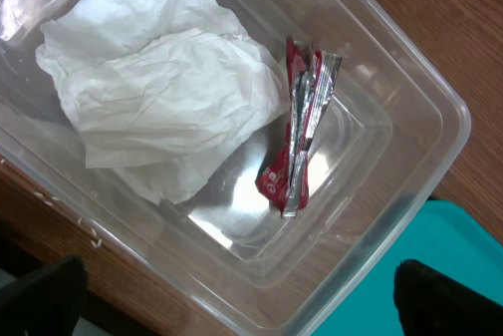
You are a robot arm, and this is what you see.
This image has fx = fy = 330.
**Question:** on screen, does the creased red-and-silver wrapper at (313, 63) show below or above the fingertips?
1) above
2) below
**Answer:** 1)

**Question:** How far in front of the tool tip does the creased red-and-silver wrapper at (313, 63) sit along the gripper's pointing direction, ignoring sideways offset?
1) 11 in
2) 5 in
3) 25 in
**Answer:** 2)

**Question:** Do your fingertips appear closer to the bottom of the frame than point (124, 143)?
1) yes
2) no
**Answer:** 1)

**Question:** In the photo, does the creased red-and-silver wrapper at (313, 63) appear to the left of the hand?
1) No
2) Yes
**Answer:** 1)

